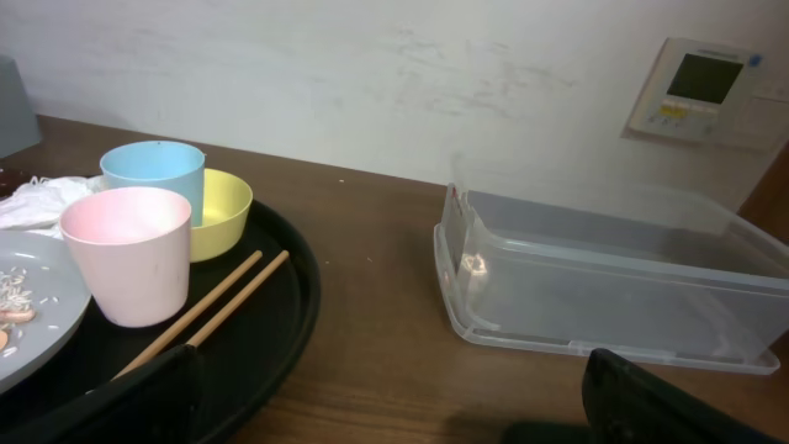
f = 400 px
required lateral move for the blue cup: Left.
left/right shift for the bowl at (228, 191): 17.0 cm to the left.
forward reach from the jaw tips to the plate at (33, 253): 20.7 cm.
the tray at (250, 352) L-R distance from jaws: 10.3 cm to the left.
the plate at (33, 253) side relative to gripper (left/right): Left.
